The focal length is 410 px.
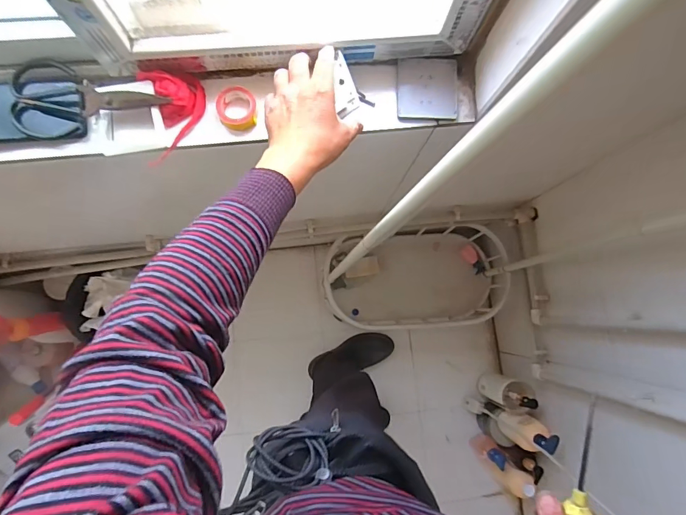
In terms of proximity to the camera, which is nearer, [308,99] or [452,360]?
[308,99]

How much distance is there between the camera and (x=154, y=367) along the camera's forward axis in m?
0.26

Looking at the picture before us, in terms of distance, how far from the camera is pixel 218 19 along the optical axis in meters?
0.54

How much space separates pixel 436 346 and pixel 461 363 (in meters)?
0.10

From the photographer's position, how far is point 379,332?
1434mm

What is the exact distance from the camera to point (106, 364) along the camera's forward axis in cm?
25.9

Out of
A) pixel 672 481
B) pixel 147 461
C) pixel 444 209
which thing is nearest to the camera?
pixel 147 461

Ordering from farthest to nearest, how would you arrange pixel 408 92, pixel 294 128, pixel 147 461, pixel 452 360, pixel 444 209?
1. pixel 452 360
2. pixel 444 209
3. pixel 408 92
4. pixel 294 128
5. pixel 147 461

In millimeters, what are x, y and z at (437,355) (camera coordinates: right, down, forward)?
(334, 345, 1465)

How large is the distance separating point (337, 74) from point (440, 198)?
644mm

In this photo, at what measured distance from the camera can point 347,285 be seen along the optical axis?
1.44m

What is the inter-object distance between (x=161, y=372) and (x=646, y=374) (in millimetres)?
897

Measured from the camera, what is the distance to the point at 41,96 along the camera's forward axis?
564 mm

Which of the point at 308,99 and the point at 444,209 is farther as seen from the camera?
the point at 444,209

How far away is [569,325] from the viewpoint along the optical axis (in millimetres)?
1027

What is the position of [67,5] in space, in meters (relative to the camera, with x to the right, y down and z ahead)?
(-0.293, -0.268, 0.441)

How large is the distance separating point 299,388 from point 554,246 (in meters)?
0.95

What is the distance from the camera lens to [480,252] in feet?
4.83

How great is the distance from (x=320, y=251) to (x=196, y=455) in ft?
4.22

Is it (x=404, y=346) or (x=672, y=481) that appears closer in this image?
(x=672, y=481)

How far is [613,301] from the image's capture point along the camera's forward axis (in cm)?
86.9

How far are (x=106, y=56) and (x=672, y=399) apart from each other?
1.05m

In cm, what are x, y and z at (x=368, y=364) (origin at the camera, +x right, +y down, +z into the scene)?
(8.9, 37.0, 143.5)
